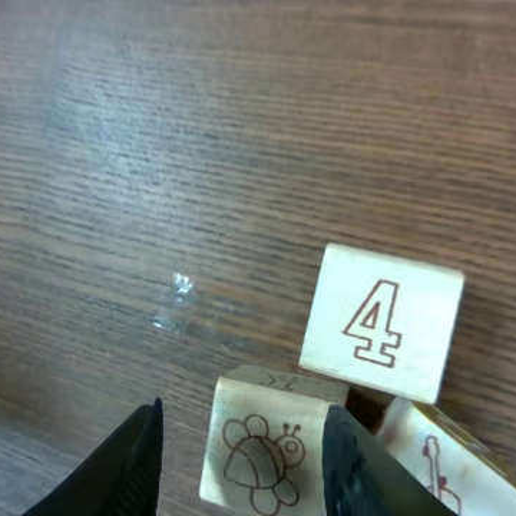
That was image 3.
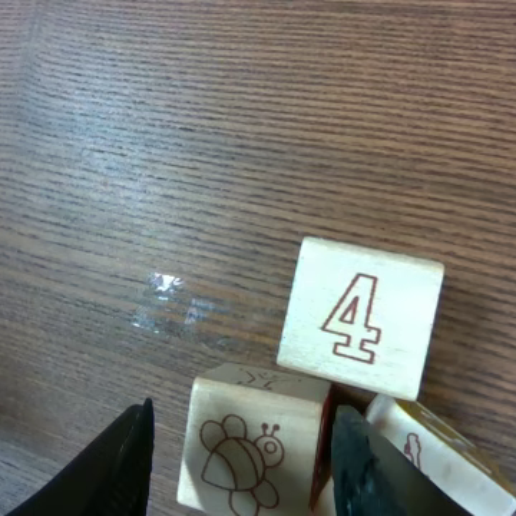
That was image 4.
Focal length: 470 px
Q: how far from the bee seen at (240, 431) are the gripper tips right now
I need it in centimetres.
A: About 0.9 cm
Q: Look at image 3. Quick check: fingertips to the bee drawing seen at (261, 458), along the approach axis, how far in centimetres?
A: About 0.5 cm
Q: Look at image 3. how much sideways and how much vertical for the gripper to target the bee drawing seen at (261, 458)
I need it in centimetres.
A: Right by 0.5 cm / down by 1.4 cm
